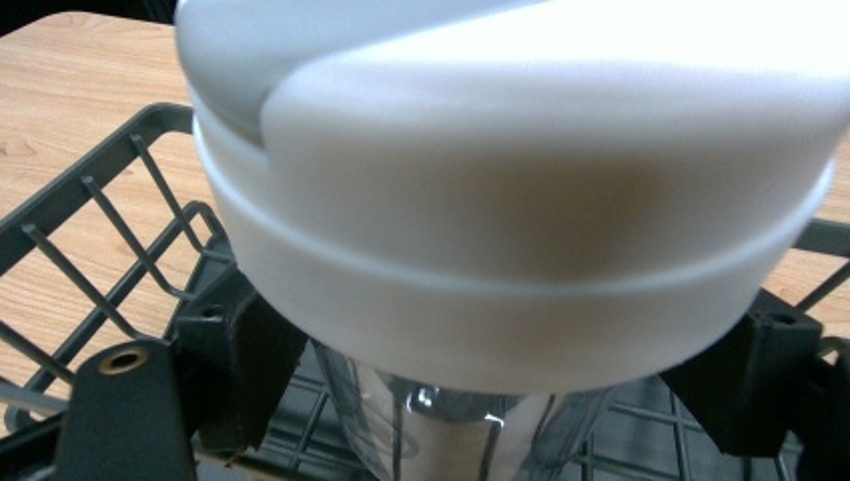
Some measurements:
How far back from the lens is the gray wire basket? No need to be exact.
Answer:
Around 15 centimetres
